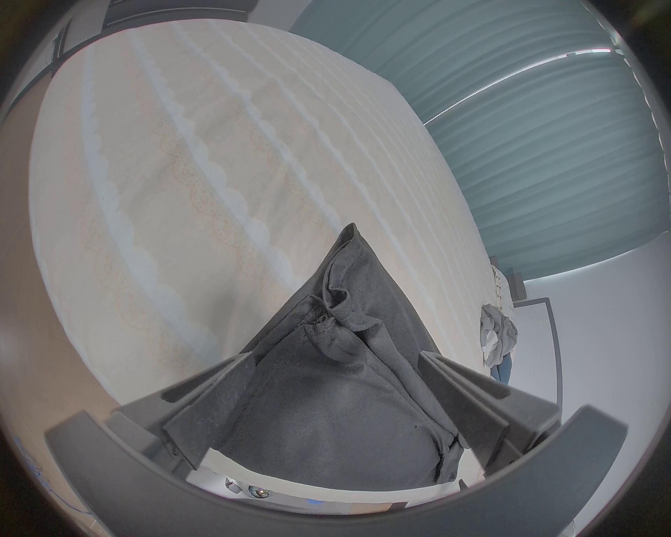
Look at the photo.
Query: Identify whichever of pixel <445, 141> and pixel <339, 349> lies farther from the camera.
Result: pixel <445, 141>
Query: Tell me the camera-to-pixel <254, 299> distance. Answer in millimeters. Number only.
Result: 117
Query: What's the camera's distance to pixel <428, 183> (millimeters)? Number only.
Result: 440
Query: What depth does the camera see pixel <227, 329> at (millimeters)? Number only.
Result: 101
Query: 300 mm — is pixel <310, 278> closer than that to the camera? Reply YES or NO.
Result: YES
